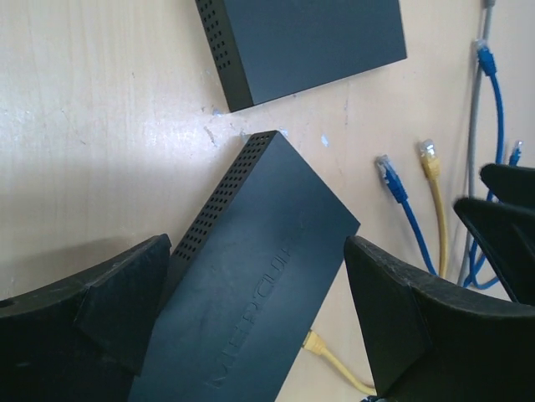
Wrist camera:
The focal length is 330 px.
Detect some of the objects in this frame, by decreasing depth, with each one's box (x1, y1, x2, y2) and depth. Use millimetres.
blue ethernet cable: [463, 40, 505, 290], 352 mm
yellow ethernet cable: [420, 140, 449, 278], 321 mm
blue ethernet cable: [376, 155, 437, 276], 274 mm
yellow ethernet cable: [303, 330, 376, 396], 228 mm
black router box: [130, 131, 359, 402], 180 mm
black router box: [196, 0, 406, 111], 170 mm

